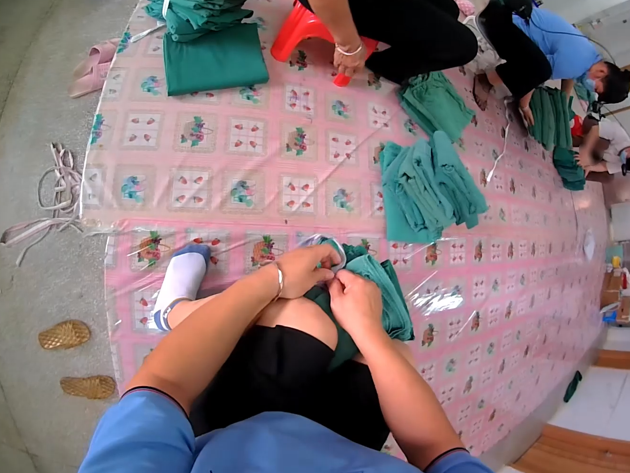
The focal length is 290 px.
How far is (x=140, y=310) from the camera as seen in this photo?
0.62 meters

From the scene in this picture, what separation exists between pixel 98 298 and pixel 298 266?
81.5 centimetres

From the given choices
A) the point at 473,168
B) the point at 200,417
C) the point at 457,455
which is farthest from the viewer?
the point at 473,168

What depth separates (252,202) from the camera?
74.1 cm

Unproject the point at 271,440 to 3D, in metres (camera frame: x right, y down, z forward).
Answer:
(-0.043, 0.197, 0.230)

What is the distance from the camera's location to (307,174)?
2.666 ft

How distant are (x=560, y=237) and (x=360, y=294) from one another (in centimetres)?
213.6

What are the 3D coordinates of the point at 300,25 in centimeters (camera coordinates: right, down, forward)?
(-4.3, -60.1, 67.6)

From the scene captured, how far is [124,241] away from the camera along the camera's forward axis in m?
0.61

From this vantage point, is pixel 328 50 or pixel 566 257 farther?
pixel 566 257

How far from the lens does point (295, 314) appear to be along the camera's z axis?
392 millimetres

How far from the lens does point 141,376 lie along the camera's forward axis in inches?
9.88

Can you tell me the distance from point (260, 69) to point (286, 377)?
773 mm

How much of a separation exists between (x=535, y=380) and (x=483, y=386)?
0.82m

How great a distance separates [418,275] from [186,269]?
28.63 inches

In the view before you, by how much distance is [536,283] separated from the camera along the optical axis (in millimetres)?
1383

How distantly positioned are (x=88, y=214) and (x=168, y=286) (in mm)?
291

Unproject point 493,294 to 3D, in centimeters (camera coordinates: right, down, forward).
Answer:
(82.1, 27.4, 115.0)

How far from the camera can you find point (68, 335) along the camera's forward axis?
0.69 meters

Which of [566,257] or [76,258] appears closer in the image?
[76,258]

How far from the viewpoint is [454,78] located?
3.794ft

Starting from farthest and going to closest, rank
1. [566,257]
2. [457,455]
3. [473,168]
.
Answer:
1. [566,257]
2. [473,168]
3. [457,455]

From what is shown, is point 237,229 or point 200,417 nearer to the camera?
point 200,417
